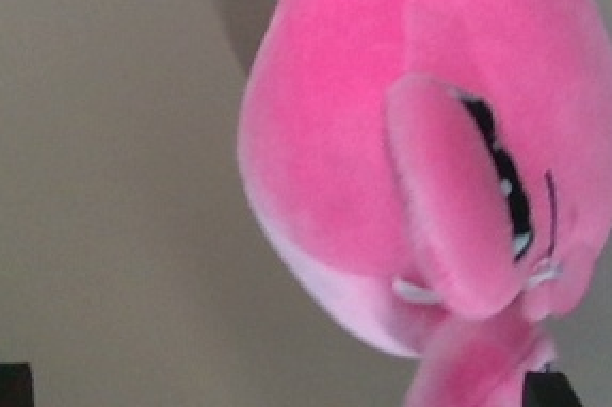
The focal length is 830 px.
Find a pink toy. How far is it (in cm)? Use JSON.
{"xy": [436, 120], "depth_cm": 20.3}
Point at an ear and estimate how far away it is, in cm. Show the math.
Location: (448, 180)
Edges: (424, 75), (481, 318)
Size in the image = √((481 − 424)² + (318 − 75)²) = 250 px
True size ≈ 6.2 cm
Depth = focal length × true size ÷ size in the image = 830 × 6.2 ÷ 250 = 20.6 cm
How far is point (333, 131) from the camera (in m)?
0.253
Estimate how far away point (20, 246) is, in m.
0.467
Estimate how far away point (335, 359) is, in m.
0.442
